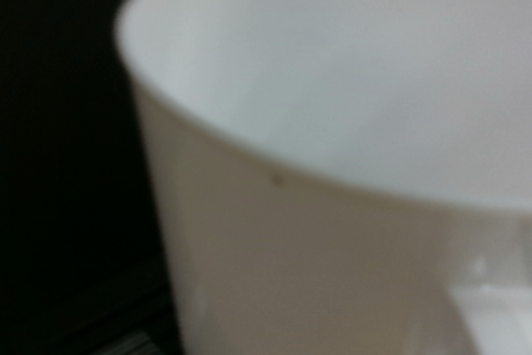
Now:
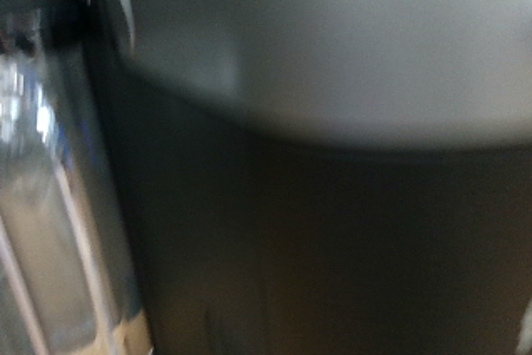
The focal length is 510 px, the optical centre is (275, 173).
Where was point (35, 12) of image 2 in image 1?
out of view
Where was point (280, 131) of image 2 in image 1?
out of view
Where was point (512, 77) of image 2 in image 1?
out of view
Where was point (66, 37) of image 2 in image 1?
out of view
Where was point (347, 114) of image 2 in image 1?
out of view
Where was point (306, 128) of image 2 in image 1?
out of view
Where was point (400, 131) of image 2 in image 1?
out of view
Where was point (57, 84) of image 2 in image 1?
out of view
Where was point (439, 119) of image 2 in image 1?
out of view
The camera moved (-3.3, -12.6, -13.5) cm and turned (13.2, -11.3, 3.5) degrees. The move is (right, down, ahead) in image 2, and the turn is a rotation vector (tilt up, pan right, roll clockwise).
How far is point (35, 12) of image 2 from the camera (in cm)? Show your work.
Same point in image 1: out of view, so can't triangulate
Depth ~ 18.9 cm
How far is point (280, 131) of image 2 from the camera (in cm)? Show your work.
Same point in image 1: out of view, so can't triangulate
Depth ~ 10.6 cm
